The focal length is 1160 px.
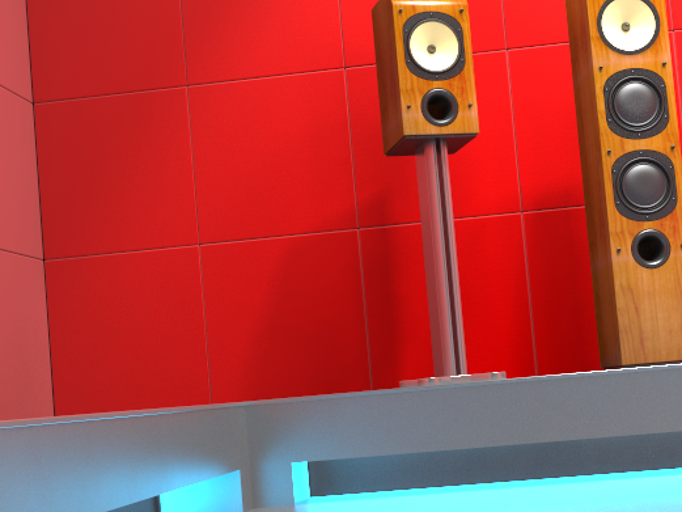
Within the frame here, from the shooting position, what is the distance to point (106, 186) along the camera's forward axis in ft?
12.1

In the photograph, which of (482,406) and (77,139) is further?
(77,139)

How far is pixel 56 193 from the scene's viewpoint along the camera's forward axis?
3.72 m

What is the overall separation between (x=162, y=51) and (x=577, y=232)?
4.63ft

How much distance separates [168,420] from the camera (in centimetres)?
216

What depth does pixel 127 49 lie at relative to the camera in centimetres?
374

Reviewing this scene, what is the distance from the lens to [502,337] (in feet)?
11.3

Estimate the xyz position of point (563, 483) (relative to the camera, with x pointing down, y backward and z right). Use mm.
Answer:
(526, -2637, 514)

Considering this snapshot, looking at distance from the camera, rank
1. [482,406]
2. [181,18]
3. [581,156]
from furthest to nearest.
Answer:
1. [181,18]
2. [581,156]
3. [482,406]

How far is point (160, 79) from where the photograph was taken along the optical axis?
3710mm

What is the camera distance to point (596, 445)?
2809 mm

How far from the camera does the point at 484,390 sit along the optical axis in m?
2.67

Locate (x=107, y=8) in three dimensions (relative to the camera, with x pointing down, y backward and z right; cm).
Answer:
(-78, -376, -73)

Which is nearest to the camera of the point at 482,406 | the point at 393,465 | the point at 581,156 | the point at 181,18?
the point at 482,406

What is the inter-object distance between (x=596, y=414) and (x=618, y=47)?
3.12 ft

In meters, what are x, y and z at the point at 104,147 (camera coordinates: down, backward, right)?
(-0.34, -3.71, -0.74)

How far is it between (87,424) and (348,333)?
1.81 metres

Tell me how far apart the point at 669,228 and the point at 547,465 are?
0.67m

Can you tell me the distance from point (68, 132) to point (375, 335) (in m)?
1.17

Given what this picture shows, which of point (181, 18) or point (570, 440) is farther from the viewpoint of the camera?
point (181, 18)

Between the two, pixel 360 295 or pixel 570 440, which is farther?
pixel 360 295

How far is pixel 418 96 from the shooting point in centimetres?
299

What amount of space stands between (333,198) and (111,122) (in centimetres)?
75
